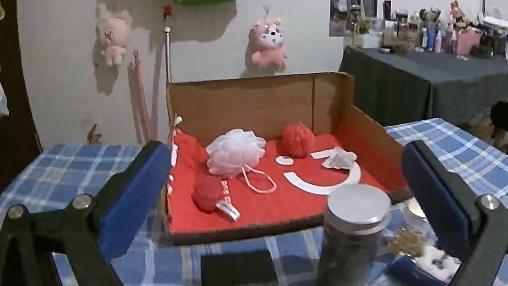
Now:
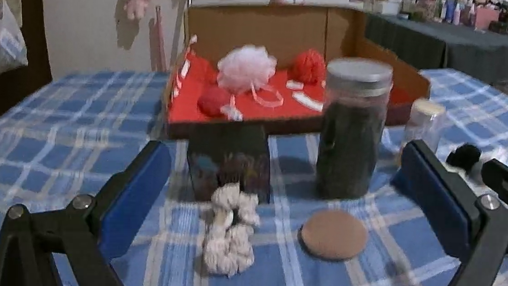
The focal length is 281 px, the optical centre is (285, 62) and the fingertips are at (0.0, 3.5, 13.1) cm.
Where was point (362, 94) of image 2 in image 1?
[362, 233]
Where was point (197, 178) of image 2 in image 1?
out of view
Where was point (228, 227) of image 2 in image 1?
out of view
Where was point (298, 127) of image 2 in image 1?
[295, 226]
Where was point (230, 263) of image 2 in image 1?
out of view
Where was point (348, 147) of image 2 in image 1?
[348, 267]
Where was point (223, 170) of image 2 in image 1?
out of view
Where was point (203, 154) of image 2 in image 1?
out of view
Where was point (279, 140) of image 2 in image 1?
[278, 239]
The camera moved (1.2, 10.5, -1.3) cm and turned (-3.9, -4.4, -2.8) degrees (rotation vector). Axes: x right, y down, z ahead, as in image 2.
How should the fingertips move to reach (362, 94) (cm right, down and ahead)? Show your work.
Same point in image 1: (362, 233)
Lens distortion: too large to triangulate
Estimated depth ~ 21.0 cm
Right of the camera ~ 6.0 cm
Down from the camera ~ 2.4 cm
Offset = (right, down, depth) - fingertips = (6.0, 2.4, 21.0) - (0.0, 3.5, 13.1) = (6.0, -1.1, 7.9) cm
Would closing now pinch that exact spot? no
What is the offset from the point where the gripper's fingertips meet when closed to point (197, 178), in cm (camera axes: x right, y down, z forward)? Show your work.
Same point in image 1: out of view, so can't triangulate
Estimated depth ~ 21.6 cm
Right of the camera ~ -7.5 cm
Down from the camera ~ 9.8 cm
Offset = (right, down, depth) - fingertips = (-7.5, 9.8, 21.6) - (0.0, 3.5, 13.1) = (-7.5, 6.3, 8.5) cm
Would closing now pinch that exact spot? no
